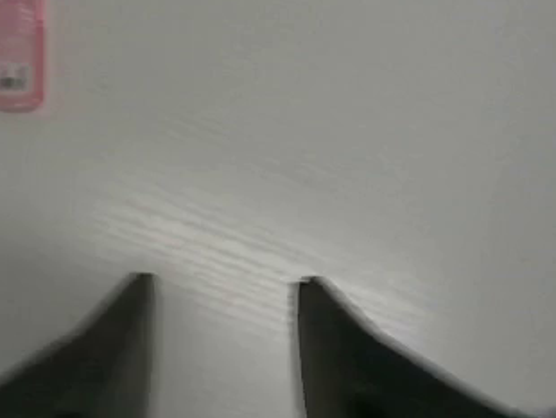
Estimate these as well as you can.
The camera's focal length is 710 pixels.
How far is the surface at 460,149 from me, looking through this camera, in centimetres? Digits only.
36.1

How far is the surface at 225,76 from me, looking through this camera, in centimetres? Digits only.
34.2

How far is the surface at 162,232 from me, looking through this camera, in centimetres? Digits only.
32.9

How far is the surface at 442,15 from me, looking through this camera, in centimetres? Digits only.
36.6

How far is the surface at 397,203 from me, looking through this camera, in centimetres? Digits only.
35.2

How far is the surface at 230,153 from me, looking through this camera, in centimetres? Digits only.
33.8

